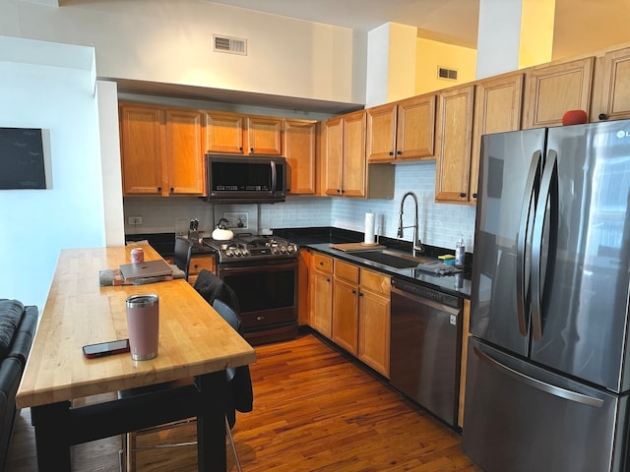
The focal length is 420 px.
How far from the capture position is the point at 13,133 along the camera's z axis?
376cm

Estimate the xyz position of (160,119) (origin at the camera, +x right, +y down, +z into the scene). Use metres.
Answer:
(-1.32, -1.00, 3.61)

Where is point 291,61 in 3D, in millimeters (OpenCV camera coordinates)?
(-201, -1521, 3674)

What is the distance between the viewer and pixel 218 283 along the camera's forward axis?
2.06 m

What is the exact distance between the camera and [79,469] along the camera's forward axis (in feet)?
7.09

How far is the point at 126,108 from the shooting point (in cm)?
348

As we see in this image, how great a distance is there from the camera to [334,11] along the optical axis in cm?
344

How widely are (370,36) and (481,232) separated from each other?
2.56 meters

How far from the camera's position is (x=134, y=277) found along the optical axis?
7.23 feet

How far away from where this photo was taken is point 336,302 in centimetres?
362

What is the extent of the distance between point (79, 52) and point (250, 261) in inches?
82.1

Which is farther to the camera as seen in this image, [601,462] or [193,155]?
[193,155]

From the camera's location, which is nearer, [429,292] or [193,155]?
[429,292]

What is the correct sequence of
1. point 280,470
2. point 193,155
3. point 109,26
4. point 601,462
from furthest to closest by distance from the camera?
point 193,155, point 109,26, point 280,470, point 601,462

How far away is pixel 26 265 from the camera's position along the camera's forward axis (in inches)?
156

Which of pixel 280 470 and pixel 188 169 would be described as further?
pixel 188 169

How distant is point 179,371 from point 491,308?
1.54 meters

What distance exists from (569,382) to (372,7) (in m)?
2.96

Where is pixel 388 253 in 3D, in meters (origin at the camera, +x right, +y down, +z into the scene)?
(0.64, 0.15, 3.69)

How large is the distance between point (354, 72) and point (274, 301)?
7.40ft

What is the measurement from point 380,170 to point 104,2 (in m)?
2.46

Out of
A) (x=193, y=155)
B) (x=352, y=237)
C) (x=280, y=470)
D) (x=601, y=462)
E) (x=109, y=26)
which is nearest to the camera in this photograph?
(x=601, y=462)

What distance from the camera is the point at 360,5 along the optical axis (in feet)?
10.9
